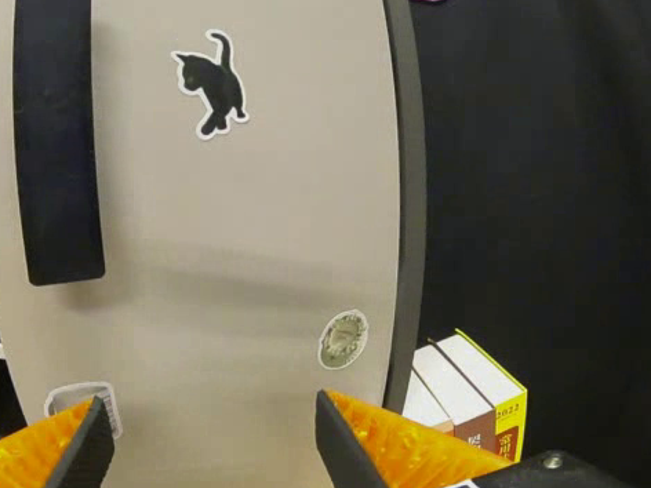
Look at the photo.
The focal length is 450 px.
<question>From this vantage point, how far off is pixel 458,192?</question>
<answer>about 33.3 inches</answer>
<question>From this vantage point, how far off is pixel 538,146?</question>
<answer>about 33.2 inches</answer>
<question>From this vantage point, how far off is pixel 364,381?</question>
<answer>about 13.5 inches</answer>
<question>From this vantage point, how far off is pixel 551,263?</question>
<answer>about 34.8 inches</answer>
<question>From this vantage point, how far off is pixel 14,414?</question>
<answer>about 18.0 inches</answer>
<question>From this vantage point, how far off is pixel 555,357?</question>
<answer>about 36.3 inches</answer>
